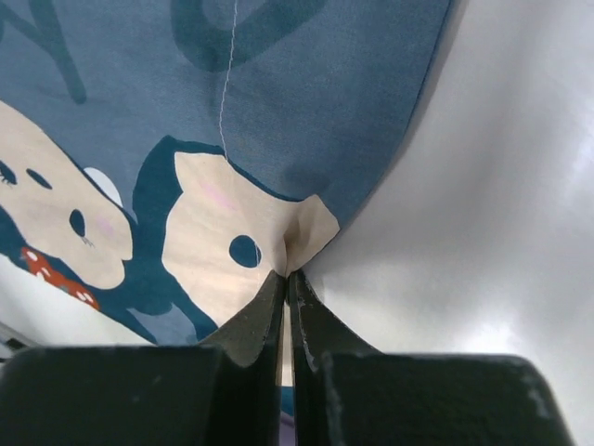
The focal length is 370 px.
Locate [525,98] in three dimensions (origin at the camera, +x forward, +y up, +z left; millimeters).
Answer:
(78, 28, -50)

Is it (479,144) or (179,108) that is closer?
(479,144)

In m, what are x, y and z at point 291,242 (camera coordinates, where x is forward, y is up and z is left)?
(0.134, -0.006, 0.002)

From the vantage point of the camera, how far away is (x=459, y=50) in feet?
0.258

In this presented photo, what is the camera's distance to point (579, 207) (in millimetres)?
87

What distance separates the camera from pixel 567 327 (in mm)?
107

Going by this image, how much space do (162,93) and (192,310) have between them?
0.413 feet

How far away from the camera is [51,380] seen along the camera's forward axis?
32 millimetres

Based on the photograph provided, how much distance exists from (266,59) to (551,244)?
91mm

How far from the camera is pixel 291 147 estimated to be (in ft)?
0.365

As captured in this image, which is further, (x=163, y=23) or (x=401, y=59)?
(x=163, y=23)

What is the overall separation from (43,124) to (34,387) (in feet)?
0.567

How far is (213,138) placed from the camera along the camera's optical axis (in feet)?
0.411

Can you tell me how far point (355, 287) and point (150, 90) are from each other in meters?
0.101

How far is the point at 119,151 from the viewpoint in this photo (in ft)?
0.503

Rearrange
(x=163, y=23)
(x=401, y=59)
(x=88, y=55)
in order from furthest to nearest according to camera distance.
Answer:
(x=88, y=55) > (x=163, y=23) > (x=401, y=59)

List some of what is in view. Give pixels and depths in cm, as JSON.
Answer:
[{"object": "placemat", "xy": [278, 93], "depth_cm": 10.3}]

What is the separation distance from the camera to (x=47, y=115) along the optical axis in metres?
0.159
